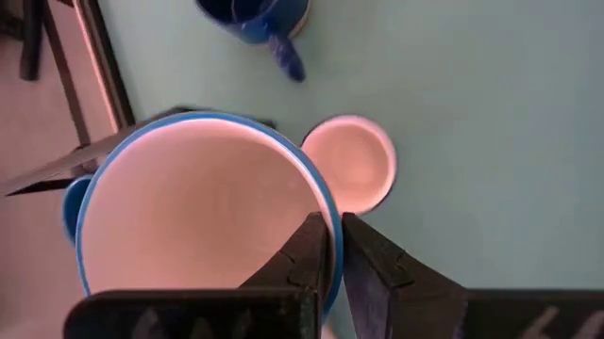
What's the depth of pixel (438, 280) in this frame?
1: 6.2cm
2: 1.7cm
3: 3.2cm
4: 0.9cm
1
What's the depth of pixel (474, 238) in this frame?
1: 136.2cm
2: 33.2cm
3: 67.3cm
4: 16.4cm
2
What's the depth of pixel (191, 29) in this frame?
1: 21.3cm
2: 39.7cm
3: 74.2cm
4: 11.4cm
2
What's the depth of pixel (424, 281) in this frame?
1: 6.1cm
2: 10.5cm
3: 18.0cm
1
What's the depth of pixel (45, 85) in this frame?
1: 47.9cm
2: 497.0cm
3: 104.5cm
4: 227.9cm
1
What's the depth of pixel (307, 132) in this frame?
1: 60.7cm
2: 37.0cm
2
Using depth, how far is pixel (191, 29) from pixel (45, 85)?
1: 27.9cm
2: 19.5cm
1
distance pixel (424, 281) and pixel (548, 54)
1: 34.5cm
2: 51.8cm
1
